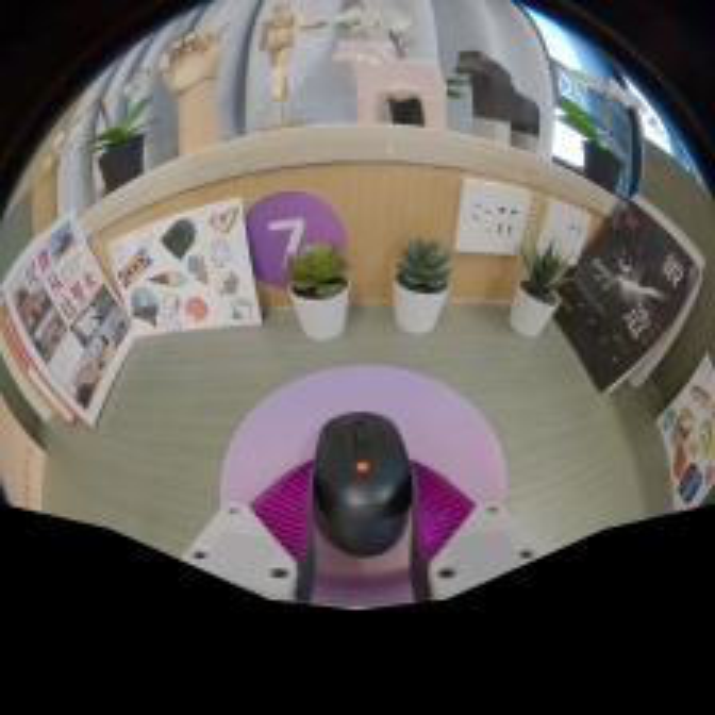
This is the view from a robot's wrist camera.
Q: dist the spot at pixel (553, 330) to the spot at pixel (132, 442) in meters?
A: 0.531
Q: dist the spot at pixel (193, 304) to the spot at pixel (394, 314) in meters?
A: 0.248
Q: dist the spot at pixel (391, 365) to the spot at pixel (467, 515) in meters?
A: 0.192
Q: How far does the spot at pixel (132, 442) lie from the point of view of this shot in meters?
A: 0.207
